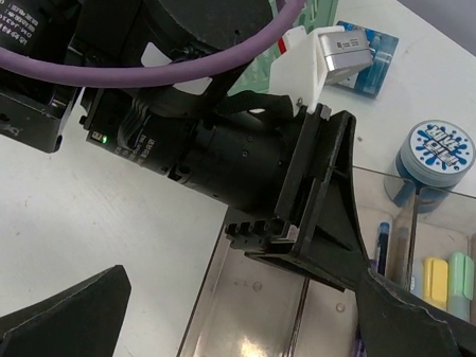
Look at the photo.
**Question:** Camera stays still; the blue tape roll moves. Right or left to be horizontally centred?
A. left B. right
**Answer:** A

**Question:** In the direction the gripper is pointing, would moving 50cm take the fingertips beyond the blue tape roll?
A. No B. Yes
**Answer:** B

